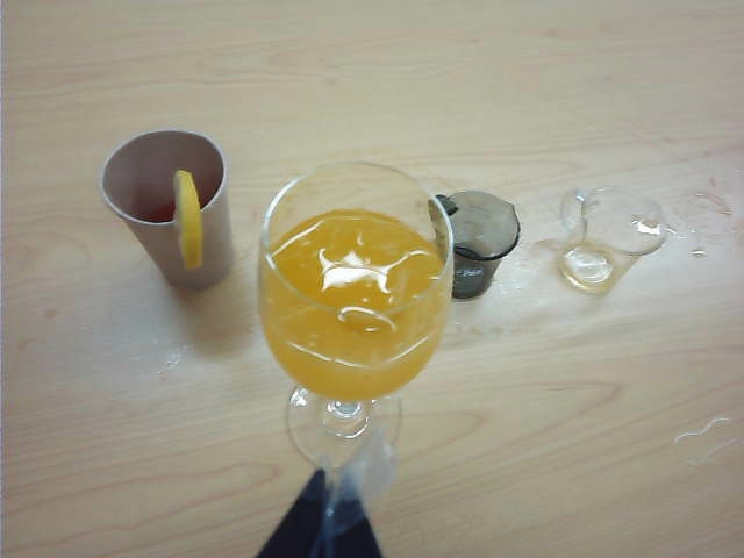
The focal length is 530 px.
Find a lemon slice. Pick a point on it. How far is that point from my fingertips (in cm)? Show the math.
Where the fingertips would meet: at (330, 492), depth ≈ 9.5 cm
Lemon slice: at (186, 220), depth ≈ 27.1 cm
Ahead = object depth - fingertip depth = 27.1 - 9.5 = 17.6 cm
Right of the fingertips ≈ -9.1 cm
Down from the fingertips ≈ -6.9 cm
Total distance = sqrt(ahead^2 + right^2 + down^2) = sqrt(17.6^2 + (-9.1)^2 + (-6.9)^2) = 21.0 cm
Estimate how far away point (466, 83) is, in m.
0.525
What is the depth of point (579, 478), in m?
0.336
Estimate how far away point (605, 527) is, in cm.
32.2
